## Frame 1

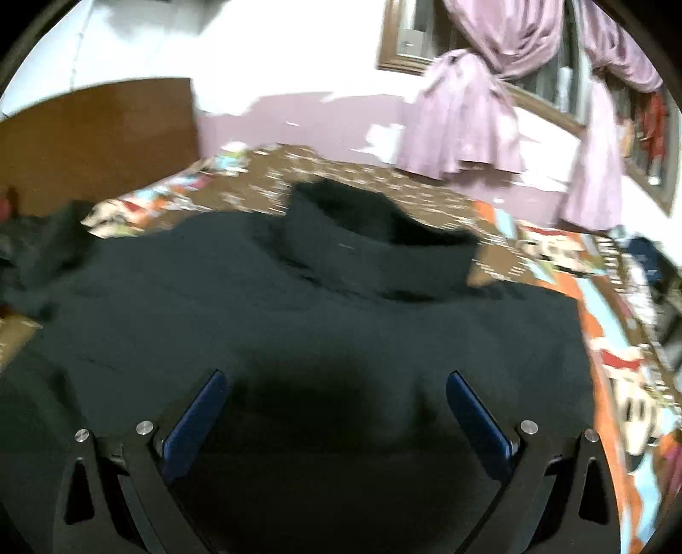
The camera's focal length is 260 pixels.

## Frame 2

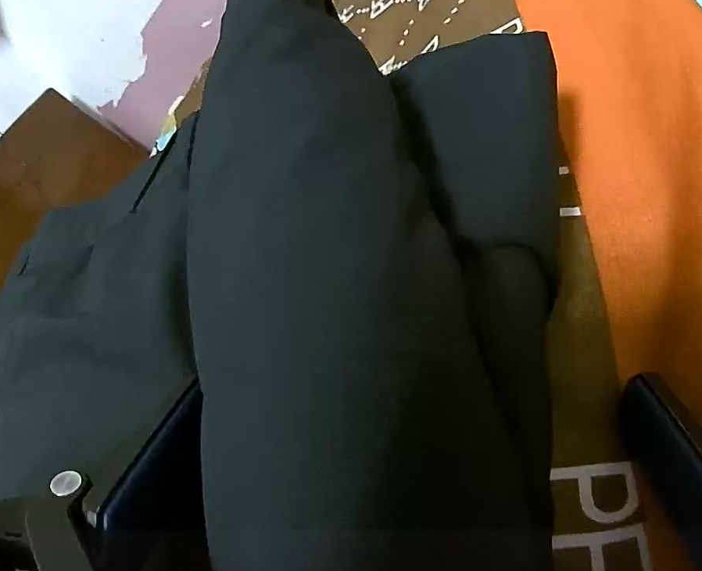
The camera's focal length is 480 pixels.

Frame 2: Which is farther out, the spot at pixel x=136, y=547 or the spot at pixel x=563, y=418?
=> spot at pixel x=563, y=418
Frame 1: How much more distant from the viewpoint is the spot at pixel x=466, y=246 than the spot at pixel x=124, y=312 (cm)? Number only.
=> 7.5
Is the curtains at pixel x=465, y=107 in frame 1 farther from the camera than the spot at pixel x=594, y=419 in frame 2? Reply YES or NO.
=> YES.
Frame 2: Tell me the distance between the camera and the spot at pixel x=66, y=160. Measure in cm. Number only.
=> 123.0
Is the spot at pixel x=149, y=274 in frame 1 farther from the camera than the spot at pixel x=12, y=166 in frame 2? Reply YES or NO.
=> NO.
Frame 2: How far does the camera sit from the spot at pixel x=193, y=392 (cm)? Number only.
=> 10.7
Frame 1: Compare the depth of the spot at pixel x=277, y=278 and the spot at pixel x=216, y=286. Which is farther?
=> spot at pixel x=277, y=278
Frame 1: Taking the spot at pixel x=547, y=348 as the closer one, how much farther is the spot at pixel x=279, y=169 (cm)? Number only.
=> 49.5
